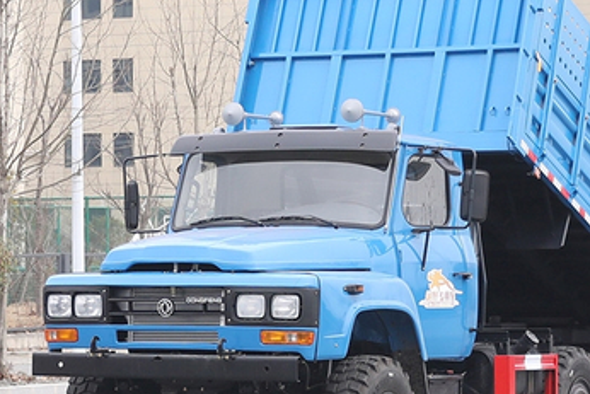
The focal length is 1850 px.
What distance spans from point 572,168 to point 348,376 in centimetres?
338

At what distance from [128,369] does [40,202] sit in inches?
1265

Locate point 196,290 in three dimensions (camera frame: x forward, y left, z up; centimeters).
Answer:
(1189, 63, -60)

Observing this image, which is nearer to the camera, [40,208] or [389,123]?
[389,123]

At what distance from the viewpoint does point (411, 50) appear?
14.7 metres

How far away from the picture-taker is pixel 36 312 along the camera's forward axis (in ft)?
139

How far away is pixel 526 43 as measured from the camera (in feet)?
46.2

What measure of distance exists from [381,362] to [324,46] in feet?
11.9

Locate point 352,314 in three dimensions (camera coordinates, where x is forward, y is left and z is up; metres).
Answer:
(11.88, -0.37, -0.76)

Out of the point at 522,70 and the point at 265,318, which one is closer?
the point at 265,318

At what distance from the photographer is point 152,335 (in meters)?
12.1

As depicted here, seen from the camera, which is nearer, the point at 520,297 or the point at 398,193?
the point at 398,193

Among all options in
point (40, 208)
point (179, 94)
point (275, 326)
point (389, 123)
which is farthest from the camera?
point (179, 94)

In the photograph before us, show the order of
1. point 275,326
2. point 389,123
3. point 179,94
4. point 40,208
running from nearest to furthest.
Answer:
point 275,326, point 389,123, point 40,208, point 179,94

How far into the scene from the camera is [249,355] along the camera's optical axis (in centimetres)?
1173

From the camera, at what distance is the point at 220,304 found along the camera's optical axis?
11.8m

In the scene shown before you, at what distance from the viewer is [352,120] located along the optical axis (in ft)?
42.5

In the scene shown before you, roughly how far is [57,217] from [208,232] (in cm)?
3292

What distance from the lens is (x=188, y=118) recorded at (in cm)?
7408

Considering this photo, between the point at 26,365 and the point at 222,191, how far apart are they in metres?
21.7

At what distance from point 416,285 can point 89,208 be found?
36.0 meters

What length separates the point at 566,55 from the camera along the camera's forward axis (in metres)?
14.7

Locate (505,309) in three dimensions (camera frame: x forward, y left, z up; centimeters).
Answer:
(1593, -182, -97)
